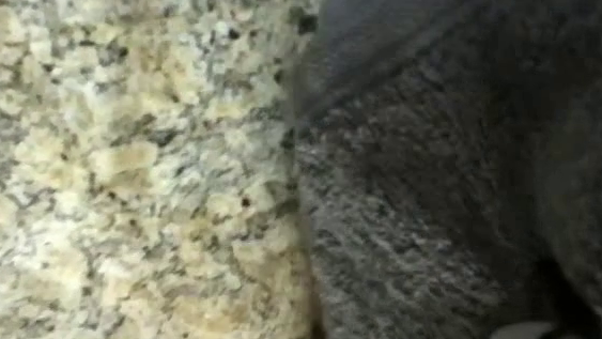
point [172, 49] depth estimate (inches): 11.7
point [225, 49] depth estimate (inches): 11.5
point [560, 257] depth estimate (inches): 5.8
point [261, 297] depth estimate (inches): 13.2
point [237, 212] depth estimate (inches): 12.6
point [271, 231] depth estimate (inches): 12.6
